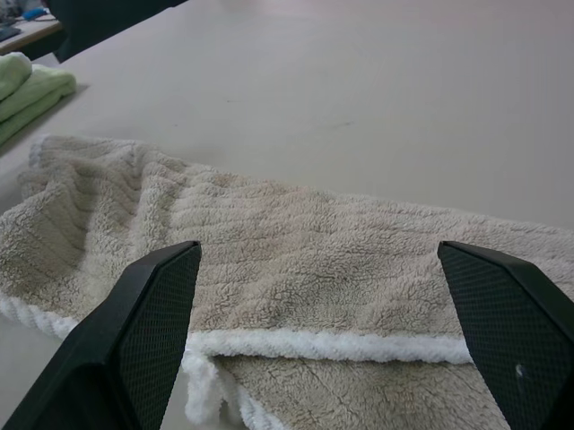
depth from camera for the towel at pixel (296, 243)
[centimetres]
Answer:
about 16.0 cm
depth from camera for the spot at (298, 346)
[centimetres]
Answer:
about 12.6 cm
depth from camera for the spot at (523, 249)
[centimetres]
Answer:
about 14.1 cm
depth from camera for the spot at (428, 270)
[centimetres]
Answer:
about 14.0 cm
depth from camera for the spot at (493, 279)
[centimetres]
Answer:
about 7.8 cm
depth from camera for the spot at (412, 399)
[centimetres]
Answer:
about 11.3 cm
